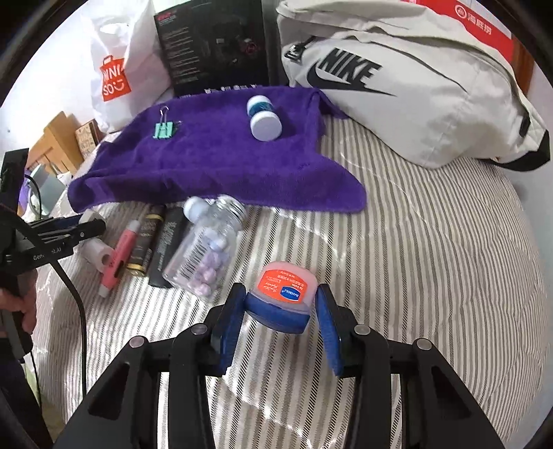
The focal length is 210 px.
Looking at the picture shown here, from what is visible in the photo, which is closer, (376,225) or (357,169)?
(376,225)

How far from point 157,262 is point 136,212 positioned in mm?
92

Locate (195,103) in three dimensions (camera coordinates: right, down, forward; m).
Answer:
(-0.146, -0.224, 0.289)

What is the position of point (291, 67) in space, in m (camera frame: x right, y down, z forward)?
(0.017, -0.274, 0.269)

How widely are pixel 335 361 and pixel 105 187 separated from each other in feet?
0.98

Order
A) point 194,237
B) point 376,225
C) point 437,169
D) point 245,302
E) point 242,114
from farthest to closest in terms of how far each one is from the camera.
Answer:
1. point 242,114
2. point 437,169
3. point 376,225
4. point 194,237
5. point 245,302

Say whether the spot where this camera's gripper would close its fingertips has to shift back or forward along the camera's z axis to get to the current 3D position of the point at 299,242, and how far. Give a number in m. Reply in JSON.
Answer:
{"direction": "forward", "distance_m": 0.039}

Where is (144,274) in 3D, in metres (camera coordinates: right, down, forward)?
(-0.120, 0.034, 0.158)

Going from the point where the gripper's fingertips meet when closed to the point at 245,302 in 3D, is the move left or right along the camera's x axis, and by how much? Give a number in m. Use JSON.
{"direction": "left", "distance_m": 0.019}

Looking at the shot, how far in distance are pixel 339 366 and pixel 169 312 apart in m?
0.14

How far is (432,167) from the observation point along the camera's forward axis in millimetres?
205

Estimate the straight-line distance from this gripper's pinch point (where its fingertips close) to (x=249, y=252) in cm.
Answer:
5.2

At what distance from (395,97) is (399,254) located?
0.17 meters

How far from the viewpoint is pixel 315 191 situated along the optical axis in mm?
165

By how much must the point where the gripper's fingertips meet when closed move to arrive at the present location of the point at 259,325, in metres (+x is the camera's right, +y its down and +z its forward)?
(-0.016, 0.025, 0.008)

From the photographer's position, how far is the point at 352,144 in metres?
0.23

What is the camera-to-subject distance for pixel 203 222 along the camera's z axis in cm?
14.7

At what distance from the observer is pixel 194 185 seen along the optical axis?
0.585 ft

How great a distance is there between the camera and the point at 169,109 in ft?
0.97

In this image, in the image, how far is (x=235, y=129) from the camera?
0.26 metres

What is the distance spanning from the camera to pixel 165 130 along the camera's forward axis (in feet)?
0.87

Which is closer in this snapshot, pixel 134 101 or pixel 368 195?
pixel 368 195

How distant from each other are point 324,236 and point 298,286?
0.07 m

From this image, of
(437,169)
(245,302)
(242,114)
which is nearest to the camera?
(245,302)

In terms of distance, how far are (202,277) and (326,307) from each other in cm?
8.6

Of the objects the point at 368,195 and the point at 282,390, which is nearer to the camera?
the point at 282,390

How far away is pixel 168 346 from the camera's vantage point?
6.6 centimetres
